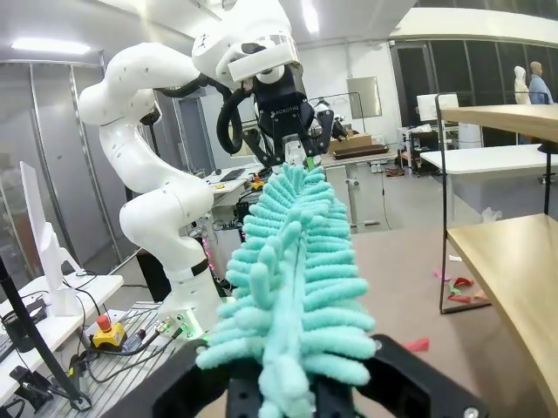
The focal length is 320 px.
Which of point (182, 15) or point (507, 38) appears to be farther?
point (507, 38)

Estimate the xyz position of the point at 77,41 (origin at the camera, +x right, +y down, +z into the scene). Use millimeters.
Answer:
(-2221, -1930, 2552)

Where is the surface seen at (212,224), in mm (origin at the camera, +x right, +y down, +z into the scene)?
(-520, 58, 2403)

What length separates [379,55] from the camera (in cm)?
548.8

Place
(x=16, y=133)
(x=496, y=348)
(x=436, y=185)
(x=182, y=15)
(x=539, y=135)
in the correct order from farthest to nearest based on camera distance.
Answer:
(x=436, y=185), (x=182, y=15), (x=16, y=133), (x=496, y=348), (x=539, y=135)

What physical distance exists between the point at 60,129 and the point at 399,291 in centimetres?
387.1

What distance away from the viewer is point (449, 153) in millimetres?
1796

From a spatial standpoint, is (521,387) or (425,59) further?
(425,59)

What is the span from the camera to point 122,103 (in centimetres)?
64.1

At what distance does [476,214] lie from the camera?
277.2cm

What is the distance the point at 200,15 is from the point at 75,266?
3.200m

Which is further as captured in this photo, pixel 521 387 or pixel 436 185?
pixel 436 185

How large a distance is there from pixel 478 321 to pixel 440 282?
14.1 cm

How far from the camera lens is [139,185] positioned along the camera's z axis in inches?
28.00

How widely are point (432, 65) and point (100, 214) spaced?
22.650ft

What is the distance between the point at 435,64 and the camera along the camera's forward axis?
5.771 metres

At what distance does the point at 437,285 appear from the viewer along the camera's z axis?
0.565 metres

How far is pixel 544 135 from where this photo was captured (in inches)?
6.10

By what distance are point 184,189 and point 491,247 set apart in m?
0.645

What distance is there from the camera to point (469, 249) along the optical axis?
1.192 feet

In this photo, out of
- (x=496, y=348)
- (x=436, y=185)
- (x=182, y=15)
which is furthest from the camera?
(x=436, y=185)

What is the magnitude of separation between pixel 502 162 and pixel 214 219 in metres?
2.101

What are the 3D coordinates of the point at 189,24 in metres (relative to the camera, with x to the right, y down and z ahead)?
(-1.075, -2.307, 3.177)
